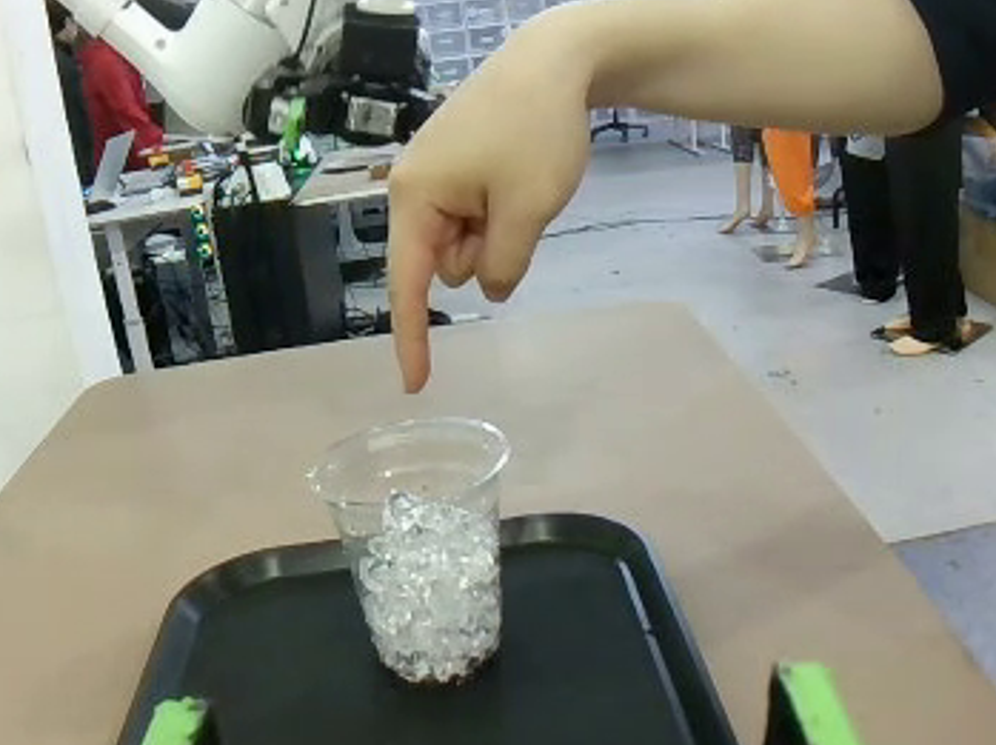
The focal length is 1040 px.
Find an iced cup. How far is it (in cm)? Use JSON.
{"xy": [426, 555], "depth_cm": 42.5}
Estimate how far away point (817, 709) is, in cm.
12.0
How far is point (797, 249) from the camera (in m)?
4.172
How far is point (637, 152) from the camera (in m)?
6.431
